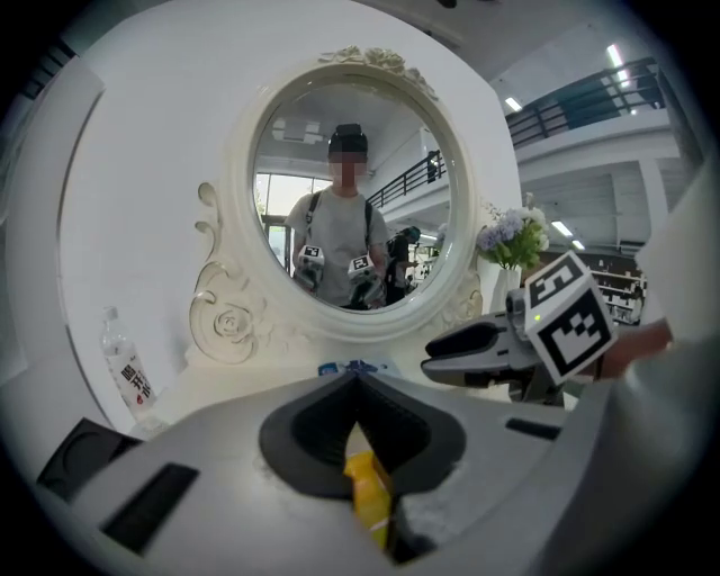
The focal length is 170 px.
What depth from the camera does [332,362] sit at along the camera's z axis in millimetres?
311

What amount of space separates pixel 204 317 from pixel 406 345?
39.5 cm

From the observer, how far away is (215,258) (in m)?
0.22

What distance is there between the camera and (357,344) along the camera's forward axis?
322 mm

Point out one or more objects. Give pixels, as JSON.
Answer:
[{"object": "water bottle", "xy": [129, 370]}]

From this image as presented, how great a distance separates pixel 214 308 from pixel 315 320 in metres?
0.17

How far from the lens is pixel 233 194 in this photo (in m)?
0.20

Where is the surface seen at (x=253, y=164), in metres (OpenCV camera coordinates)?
(-0.174, -0.206, 0.220)

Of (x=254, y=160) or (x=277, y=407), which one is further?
(x=254, y=160)

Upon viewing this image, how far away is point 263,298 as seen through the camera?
0.25 m

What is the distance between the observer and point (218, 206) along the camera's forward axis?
0.20 metres

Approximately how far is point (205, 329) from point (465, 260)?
537 millimetres

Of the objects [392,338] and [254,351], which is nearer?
[254,351]

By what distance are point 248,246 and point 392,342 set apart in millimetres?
320

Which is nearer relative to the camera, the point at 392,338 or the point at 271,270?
the point at 271,270

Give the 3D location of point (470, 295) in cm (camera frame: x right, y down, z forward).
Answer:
(29.6, 2.0, 39.8)

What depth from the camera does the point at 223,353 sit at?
23.6cm

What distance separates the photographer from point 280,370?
27.5cm
